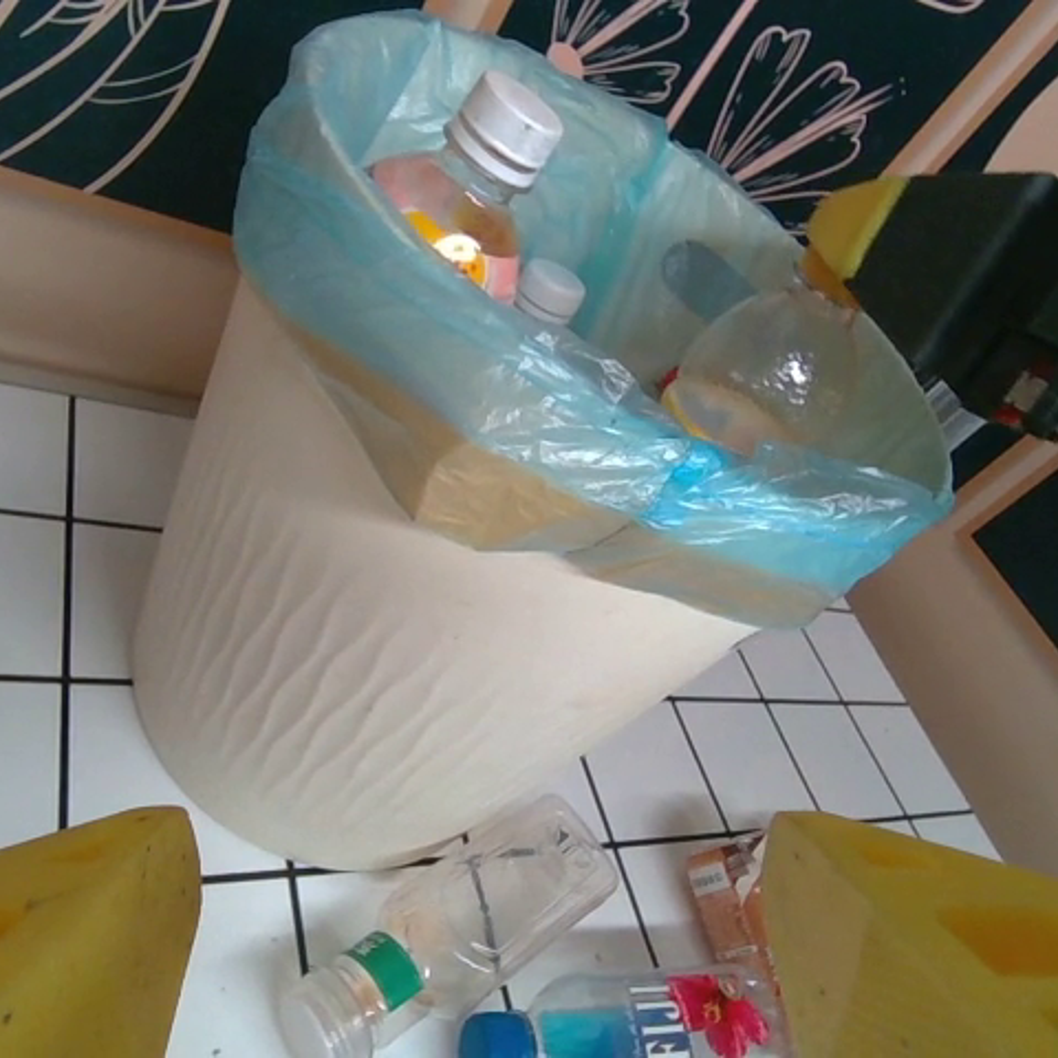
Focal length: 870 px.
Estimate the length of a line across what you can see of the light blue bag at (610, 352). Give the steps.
Physical size ≈ 22.5 cm
Opposite edges: (250, 156), (927, 526)
Size in pixels = √((927 - 250)² + (526 - 156)²) = 772 px
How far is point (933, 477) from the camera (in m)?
0.294
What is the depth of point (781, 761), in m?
0.638
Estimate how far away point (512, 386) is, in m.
0.199
